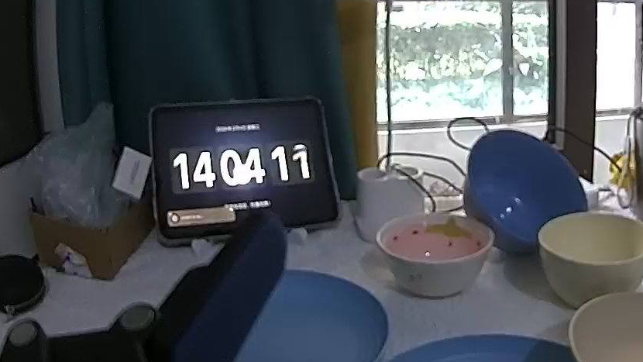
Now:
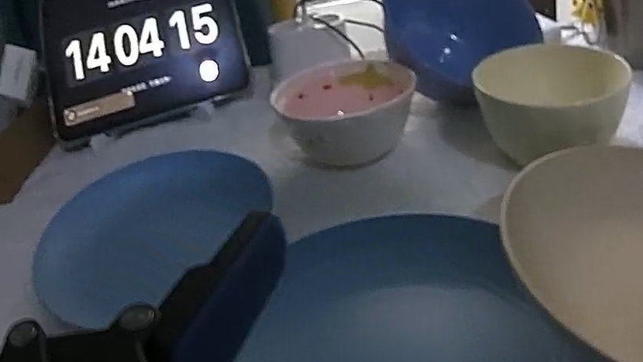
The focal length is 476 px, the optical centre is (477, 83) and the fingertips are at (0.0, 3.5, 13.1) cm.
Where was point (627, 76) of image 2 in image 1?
out of view
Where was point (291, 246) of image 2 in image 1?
[409, 352]
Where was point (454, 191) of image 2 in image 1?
[520, 320]
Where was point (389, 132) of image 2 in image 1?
[469, 274]
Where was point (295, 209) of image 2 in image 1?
[398, 326]
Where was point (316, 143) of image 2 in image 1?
[416, 278]
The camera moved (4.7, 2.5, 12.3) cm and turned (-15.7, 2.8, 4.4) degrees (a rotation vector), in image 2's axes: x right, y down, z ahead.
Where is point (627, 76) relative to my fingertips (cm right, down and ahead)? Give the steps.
Same point in image 1: out of view, so can't triangulate
Depth by eye ≈ 33.7 cm
Right of the camera ≈ 11.0 cm
Down from the camera ≈ -0.5 cm
Offset = (right, down, depth) - fingertips = (11.0, -0.5, 33.7) - (0.0, 3.5, 13.1) = (11.0, -4.0, 20.6) cm
Would closing now pinch that exact spot? no
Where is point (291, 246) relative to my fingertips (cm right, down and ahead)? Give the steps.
Same point in image 1: (409, 352)
Lens distortion: too large to triangulate
Depth by eye ≈ 24.4 cm
Right of the camera ≈ -10.5 cm
Down from the camera ≈ 9.3 cm
Offset = (right, down, depth) - fingertips = (-10.5, 9.3, 24.4) - (0.0, 3.5, 13.1) = (-10.5, 5.8, 11.3) cm
Would closing now pinch that exact spot? no
